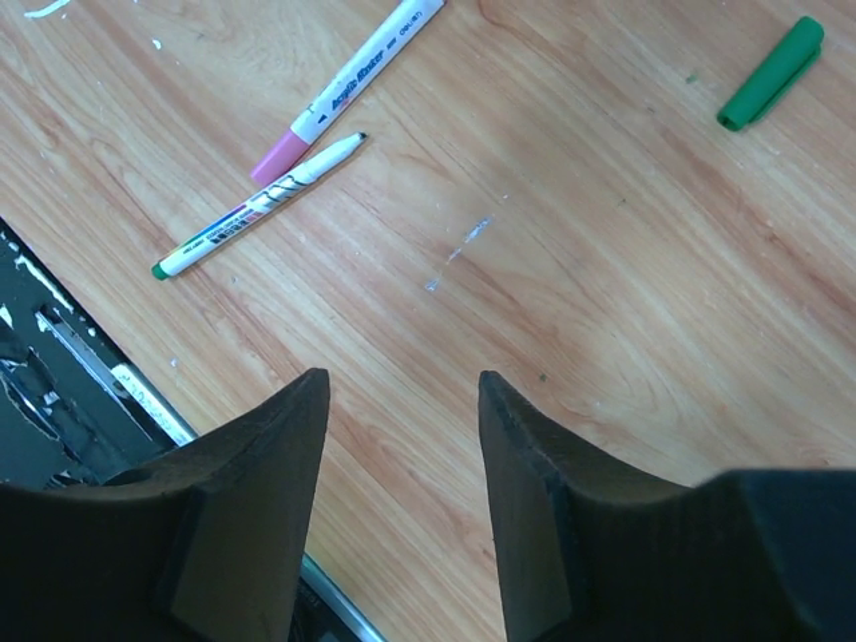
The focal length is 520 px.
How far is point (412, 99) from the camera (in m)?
0.234
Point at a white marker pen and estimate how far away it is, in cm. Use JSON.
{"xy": [376, 60], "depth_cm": 22.9}
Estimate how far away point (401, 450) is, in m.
0.250
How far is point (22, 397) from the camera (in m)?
0.300
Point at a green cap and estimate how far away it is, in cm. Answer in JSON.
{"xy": [789, 60], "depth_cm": 18.9}
